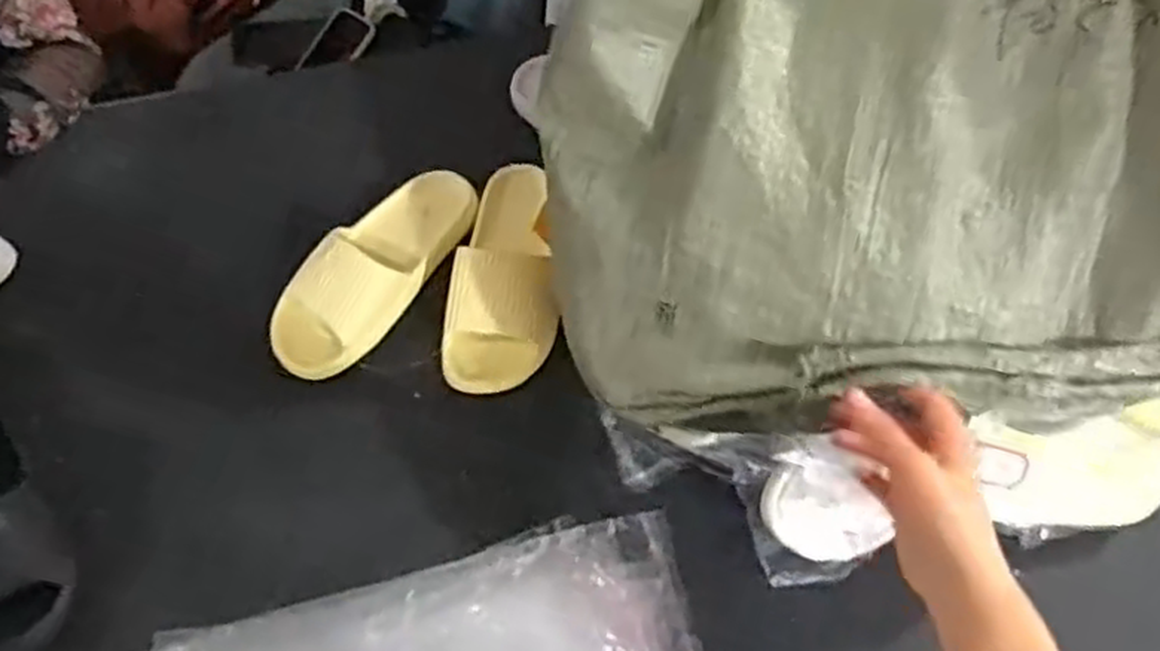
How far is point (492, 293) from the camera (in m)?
0.823
